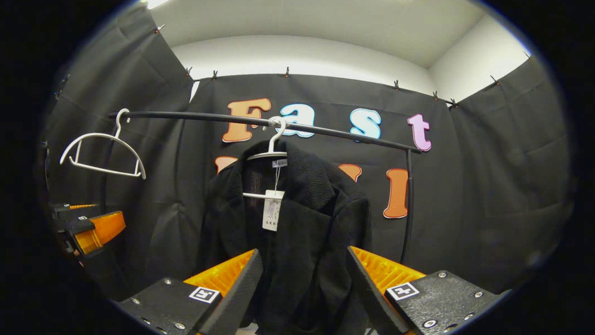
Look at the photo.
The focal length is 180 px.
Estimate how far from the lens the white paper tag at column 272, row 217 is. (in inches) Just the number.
14.1
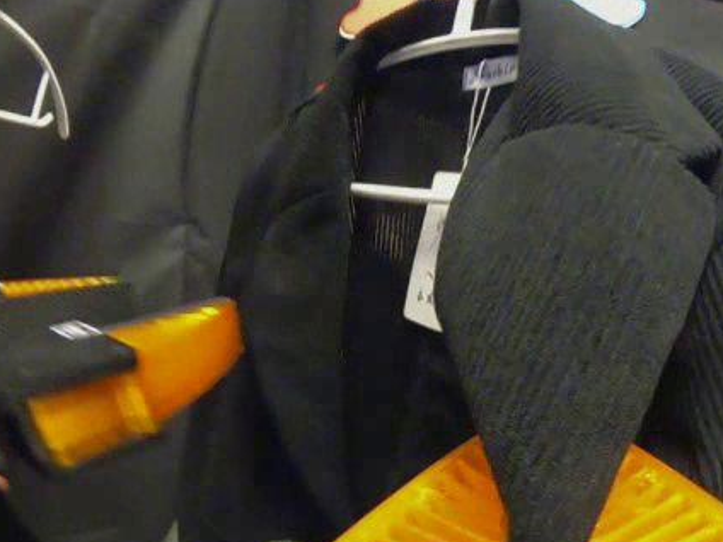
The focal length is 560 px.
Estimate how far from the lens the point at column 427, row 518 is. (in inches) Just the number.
4.0
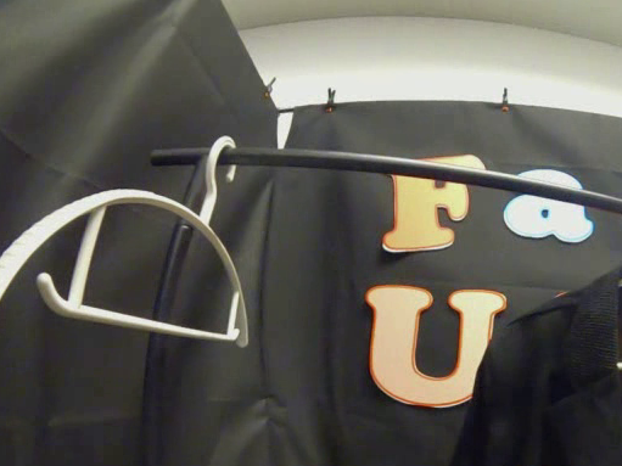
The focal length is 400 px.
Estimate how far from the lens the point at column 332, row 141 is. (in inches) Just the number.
49.0
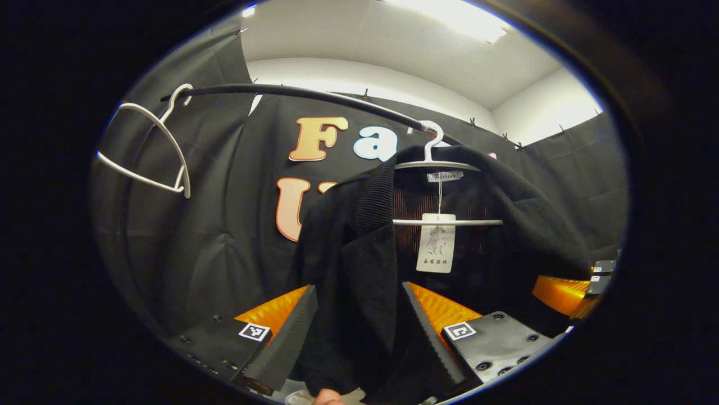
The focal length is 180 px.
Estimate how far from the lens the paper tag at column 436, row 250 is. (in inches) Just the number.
8.6
